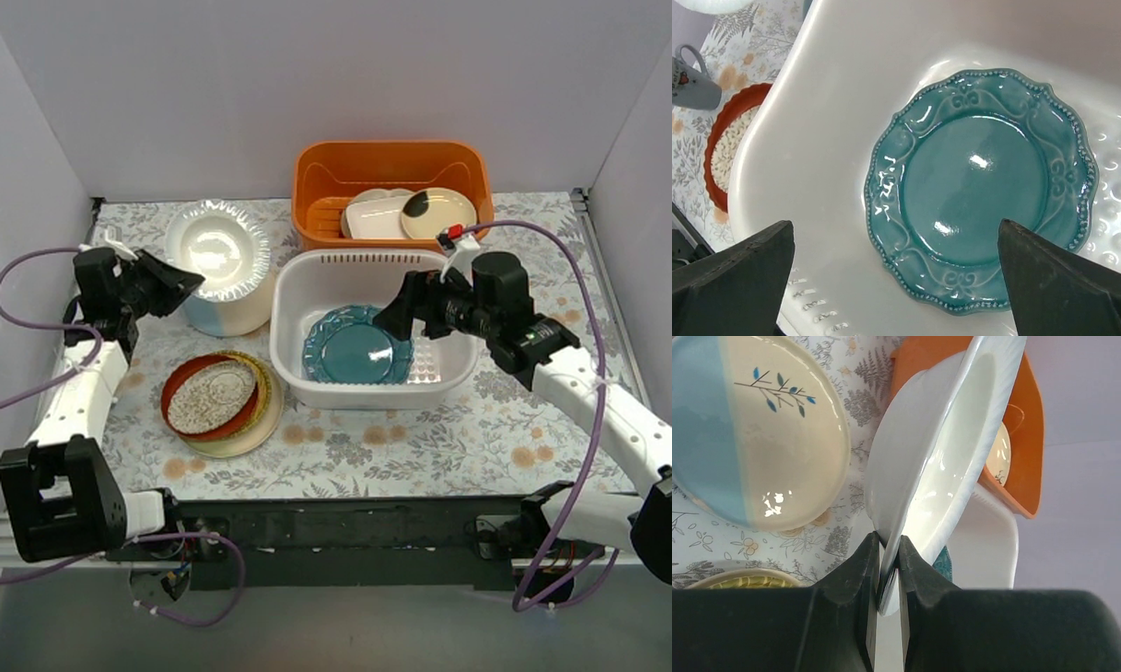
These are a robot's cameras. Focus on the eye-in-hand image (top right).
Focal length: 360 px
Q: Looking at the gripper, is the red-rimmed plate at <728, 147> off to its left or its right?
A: left
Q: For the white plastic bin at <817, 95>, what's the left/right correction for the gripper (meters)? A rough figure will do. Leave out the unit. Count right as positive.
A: -0.07
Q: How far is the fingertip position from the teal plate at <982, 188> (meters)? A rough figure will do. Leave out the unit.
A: 0.17
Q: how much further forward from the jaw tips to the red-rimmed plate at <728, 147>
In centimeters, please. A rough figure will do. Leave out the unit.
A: 27
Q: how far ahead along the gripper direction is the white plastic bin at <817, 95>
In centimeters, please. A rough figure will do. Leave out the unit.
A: 19
